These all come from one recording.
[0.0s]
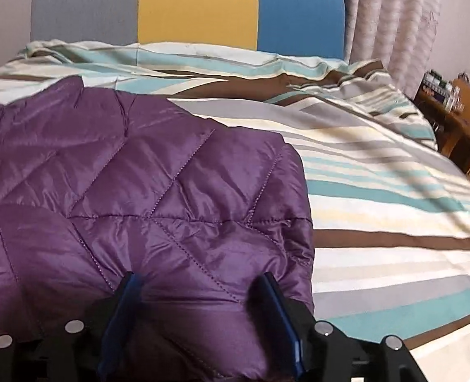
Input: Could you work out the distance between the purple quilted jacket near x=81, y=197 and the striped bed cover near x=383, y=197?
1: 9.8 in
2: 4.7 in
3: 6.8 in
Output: 1
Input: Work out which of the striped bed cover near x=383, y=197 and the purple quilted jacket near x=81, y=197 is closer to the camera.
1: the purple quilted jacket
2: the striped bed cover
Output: 1
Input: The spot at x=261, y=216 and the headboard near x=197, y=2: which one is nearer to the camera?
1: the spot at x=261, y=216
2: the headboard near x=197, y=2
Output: 1
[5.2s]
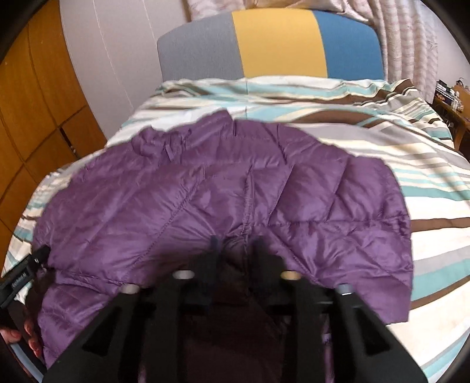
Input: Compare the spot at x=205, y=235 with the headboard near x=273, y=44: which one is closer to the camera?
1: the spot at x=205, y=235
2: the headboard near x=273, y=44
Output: 1
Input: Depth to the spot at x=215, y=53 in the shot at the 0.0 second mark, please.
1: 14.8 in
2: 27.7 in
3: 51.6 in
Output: 2
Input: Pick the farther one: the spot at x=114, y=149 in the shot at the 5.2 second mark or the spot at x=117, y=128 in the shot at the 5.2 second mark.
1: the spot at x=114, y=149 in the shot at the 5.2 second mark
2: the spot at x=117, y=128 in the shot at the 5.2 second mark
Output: 2
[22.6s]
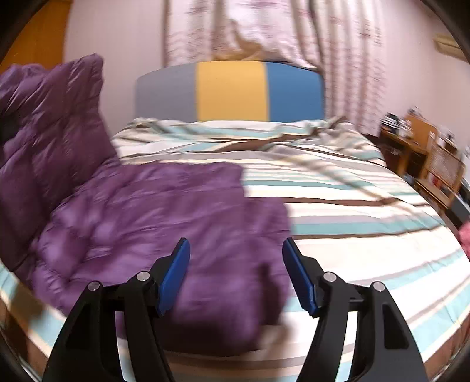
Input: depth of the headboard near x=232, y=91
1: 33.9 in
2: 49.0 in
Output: 1
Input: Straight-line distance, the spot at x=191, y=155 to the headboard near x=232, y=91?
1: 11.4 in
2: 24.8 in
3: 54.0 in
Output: 2
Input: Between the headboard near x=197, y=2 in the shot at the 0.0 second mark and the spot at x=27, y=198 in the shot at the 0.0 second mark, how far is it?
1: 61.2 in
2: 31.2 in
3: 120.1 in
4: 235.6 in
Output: 2
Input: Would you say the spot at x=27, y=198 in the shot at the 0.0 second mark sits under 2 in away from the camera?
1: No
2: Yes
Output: 1
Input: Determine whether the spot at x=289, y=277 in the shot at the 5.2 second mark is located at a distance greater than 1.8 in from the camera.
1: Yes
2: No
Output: 1
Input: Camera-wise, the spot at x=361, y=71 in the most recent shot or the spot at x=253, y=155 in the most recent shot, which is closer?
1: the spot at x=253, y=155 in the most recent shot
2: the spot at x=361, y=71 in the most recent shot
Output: 1
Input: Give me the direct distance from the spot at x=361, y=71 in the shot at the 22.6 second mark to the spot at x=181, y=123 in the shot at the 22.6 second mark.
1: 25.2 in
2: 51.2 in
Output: 2
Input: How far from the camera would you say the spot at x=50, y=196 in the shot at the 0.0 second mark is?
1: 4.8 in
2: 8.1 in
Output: 1
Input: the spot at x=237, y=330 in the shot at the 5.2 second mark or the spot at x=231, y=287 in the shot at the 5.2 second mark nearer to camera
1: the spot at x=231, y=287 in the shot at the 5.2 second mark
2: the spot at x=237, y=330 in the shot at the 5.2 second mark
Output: 2
